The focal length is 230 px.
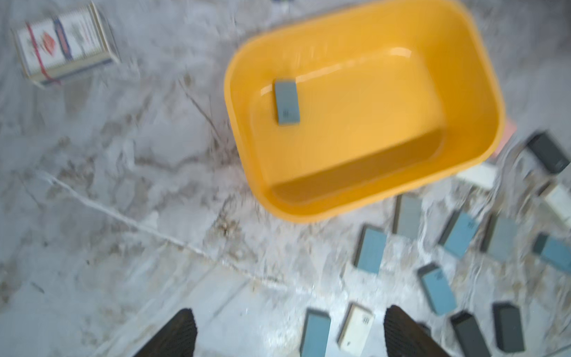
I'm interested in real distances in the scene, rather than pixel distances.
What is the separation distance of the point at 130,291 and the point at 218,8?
314 mm

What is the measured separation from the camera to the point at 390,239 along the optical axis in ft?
0.853

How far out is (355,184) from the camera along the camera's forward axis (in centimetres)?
26.2

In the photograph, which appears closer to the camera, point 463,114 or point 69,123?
point 463,114

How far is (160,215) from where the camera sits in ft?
0.841

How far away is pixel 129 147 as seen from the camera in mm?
264

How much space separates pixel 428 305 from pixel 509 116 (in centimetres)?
23.5

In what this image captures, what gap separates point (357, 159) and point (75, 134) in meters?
0.314

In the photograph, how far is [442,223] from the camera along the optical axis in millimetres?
264

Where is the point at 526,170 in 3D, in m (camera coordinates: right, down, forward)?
(0.289, -0.009, 0.275)

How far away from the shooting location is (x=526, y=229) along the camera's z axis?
266 millimetres

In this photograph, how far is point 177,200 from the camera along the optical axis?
0.849 ft

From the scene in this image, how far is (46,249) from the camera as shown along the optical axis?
0.250 metres

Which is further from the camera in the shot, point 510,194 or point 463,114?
point 510,194

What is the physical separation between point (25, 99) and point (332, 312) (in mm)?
402

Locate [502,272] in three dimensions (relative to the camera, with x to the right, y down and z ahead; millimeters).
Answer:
(247, 101, 258)

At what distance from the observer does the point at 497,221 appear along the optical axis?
0.257 meters

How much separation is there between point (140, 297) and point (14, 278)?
0.130 meters

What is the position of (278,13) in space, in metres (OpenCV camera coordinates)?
(-0.008, -0.185, 0.289)

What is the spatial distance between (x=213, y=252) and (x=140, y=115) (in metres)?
0.165
